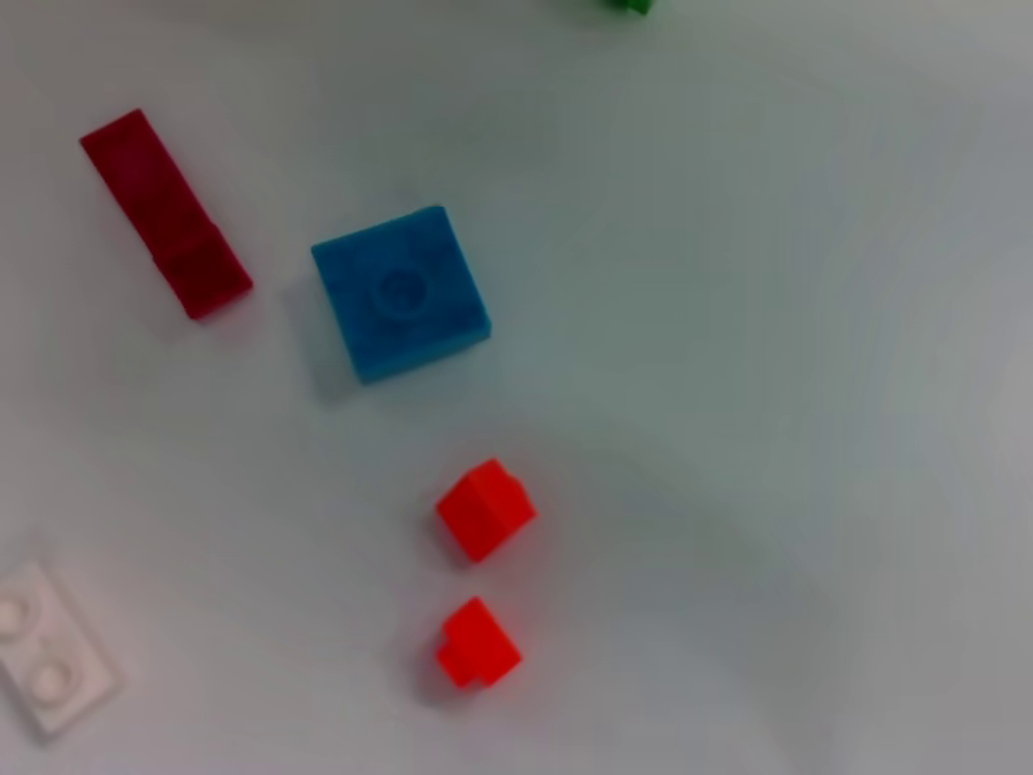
Operator: check: width of the dark red block at pixel [167, 212] < 1.4 inches?
Robot: yes
Operator: Work out how far the white two-stud block at pixel [47, 670] is from the camera's viewpoint.
Robot: 8 inches
Operator: how long is the thing, the dark red block at pixel [167, 212]
Robot: 2 inches
Operator: How far off is the dark red block at pixel [167, 212] from whoever took this picture?
Robot: 9 inches
Operator: Tell me how far into the scene the blue block at pixel [401, 291] sits, measured from the camera.
Robot: 9 inches
